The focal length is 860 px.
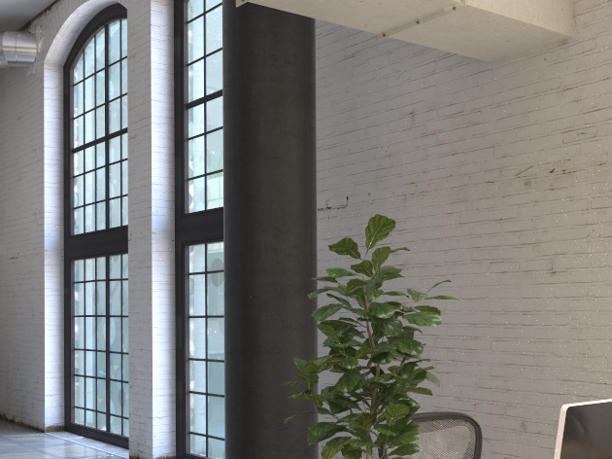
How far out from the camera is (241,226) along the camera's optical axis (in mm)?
4686

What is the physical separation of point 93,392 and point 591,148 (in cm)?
758

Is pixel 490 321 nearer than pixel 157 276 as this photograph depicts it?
Yes

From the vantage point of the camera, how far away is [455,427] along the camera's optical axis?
3.67 m

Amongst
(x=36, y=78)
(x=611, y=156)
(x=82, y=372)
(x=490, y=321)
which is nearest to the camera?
(x=611, y=156)

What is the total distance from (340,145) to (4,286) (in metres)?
7.69

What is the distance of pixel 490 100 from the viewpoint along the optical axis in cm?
517

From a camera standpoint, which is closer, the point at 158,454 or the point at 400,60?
the point at 400,60

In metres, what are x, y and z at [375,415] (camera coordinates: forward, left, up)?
(2.48, -0.20, -0.54)

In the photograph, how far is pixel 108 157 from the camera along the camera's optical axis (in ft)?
33.9

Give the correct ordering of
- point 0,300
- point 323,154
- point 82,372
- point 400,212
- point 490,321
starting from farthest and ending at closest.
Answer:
point 0,300 > point 82,372 > point 323,154 > point 400,212 > point 490,321

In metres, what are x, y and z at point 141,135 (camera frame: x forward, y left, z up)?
(8.94, 1.68, 0.95)

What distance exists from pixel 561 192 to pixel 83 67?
7.85 m

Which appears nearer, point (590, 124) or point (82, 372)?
point (590, 124)

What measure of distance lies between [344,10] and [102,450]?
22.0 feet

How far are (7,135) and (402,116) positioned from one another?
8256 mm

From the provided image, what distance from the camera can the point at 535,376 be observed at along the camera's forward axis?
4.78 m

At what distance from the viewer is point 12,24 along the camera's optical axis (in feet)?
39.2

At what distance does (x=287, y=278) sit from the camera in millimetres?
4632

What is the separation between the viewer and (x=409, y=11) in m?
4.31

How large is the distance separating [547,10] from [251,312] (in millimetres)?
2228

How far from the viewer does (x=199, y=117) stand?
28.3ft

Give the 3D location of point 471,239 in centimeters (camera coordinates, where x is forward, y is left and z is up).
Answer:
(522, -101, -6)
